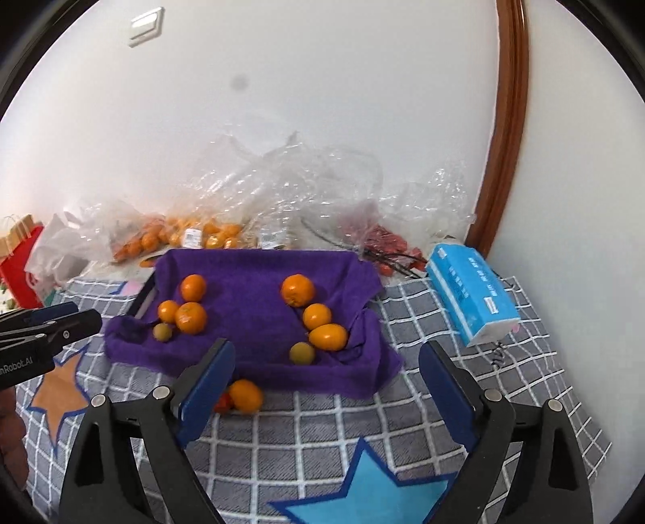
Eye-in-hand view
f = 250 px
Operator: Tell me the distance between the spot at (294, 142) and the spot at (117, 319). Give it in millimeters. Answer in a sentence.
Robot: The distance from the spot at (294, 142) to the spot at (117, 319) is 424 mm.
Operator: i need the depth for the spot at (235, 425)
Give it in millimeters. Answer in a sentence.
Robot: The distance between the lens and the spot at (235, 425) is 203 mm.
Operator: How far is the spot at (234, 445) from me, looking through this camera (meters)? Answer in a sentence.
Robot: The distance between the lens and the spot at (234, 445) is 0.187 m.
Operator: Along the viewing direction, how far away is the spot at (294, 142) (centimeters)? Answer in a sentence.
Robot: The spot at (294, 142) appears at a camera distance of 42.7 cm.
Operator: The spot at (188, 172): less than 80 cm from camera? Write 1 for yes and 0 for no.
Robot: 1
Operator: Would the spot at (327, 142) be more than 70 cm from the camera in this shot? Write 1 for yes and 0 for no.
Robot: 0
